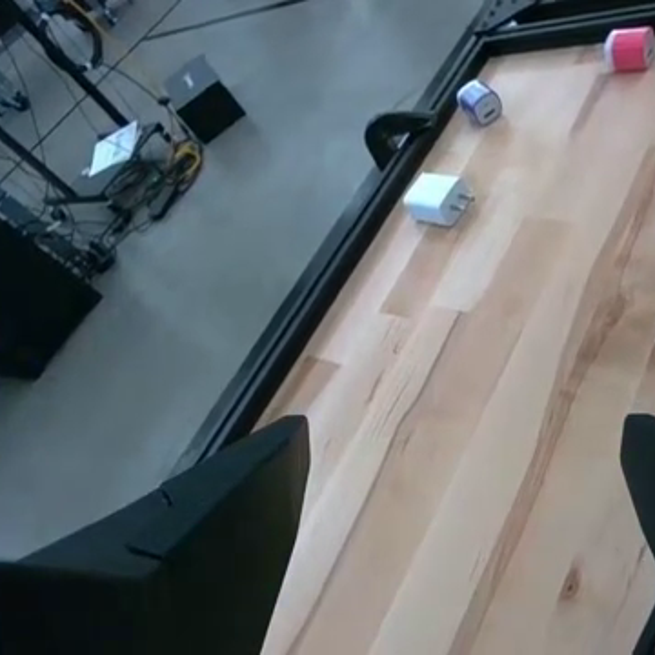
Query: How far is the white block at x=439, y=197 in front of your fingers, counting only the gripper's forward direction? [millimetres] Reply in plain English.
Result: In the pointing direction, the distance still to close between the jaws and the white block at x=439, y=197 is 412 millimetres.
